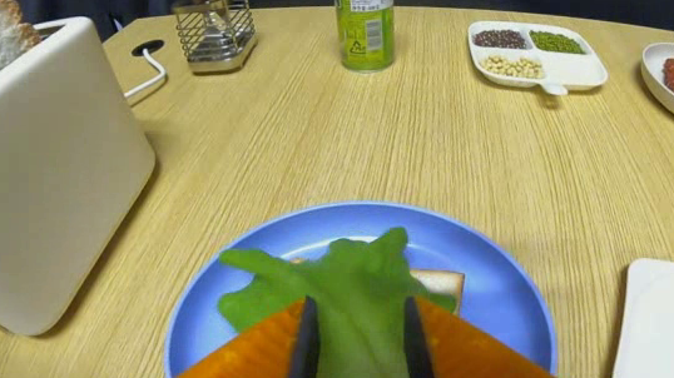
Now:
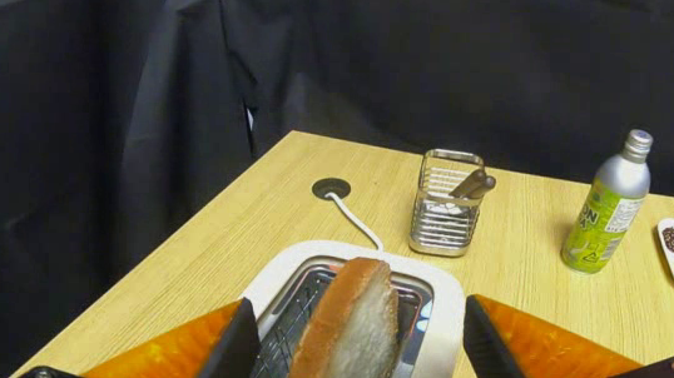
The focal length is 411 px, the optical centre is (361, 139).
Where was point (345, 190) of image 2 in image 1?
[157, 46]
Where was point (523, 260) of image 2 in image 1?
[297, 68]
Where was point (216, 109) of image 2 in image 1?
hidden
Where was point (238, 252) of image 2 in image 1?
hidden
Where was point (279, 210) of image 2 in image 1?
hidden
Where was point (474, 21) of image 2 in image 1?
out of view
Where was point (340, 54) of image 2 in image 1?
out of view
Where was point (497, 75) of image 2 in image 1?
out of view
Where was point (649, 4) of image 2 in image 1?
out of view
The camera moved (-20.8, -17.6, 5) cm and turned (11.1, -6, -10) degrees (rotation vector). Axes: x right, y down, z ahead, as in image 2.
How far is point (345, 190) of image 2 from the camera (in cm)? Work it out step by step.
Match in image 1: (157, 46)
Lens distortion: too large to triangulate
Depth by eye ≈ 58.4 cm
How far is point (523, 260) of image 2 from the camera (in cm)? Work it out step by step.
Match in image 1: (297, 68)
Lens distortion: too large to triangulate
Depth by eye ≈ 44.6 cm
